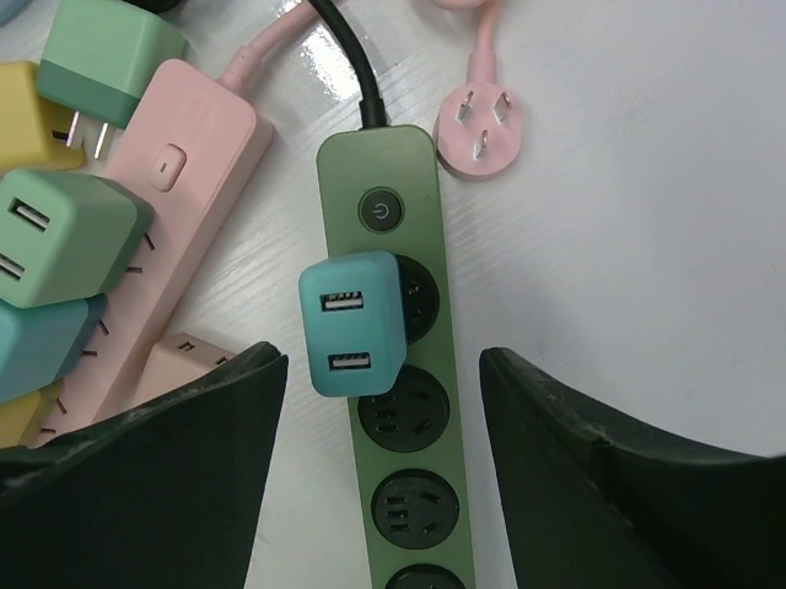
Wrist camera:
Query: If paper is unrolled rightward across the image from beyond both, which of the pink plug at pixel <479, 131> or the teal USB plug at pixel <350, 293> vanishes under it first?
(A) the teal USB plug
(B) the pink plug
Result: (A)
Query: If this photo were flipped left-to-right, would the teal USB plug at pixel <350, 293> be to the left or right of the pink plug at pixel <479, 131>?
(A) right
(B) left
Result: (A)
